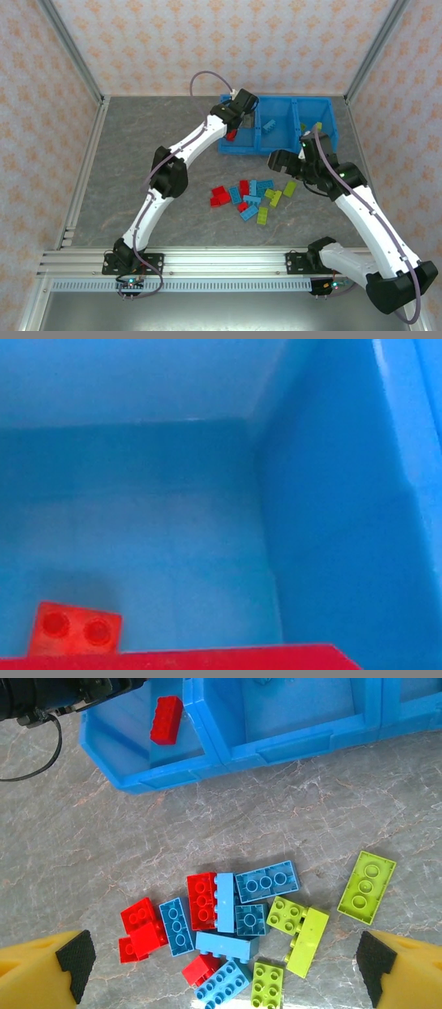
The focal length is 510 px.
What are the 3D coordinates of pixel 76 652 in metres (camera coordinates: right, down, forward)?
(-0.052, 0.053, 0.178)

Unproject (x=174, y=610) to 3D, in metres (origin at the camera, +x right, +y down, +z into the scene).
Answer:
(-0.020, 0.044, 0.211)

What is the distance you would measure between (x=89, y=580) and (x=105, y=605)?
0.01 meters

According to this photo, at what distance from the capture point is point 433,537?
11.9cm

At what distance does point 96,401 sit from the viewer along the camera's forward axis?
0.21m

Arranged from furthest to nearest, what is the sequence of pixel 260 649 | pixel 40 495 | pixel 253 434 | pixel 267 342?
pixel 253 434
pixel 40 495
pixel 267 342
pixel 260 649

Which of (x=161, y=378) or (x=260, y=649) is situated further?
(x=161, y=378)

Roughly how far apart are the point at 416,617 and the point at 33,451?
169 millimetres

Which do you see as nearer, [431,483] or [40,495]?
[431,483]

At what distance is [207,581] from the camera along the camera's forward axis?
8.58 inches

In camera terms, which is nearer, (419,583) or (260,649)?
(260,649)

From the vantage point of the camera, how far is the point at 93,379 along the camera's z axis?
196 millimetres

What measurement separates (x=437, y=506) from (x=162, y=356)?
11.2 cm

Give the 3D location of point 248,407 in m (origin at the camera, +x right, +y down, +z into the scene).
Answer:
(0.012, -0.043, 0.232)

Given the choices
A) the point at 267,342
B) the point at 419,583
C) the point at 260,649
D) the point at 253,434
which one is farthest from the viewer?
the point at 253,434

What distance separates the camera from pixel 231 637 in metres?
0.21

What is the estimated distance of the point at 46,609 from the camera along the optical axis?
7.16 inches

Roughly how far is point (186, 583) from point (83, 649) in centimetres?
5.4

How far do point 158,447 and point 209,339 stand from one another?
6.4cm

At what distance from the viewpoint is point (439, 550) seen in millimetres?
119

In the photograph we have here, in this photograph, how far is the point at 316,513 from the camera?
6.95 inches

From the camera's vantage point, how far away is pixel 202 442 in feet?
0.78

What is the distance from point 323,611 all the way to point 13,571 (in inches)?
4.87
